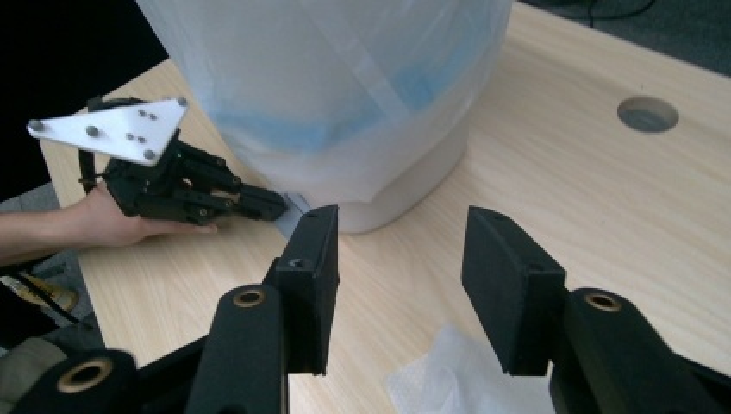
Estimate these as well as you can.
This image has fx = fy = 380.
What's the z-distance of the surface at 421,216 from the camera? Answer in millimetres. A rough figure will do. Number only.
342
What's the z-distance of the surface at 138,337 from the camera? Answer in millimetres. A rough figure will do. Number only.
329
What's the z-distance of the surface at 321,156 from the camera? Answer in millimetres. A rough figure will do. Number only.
227
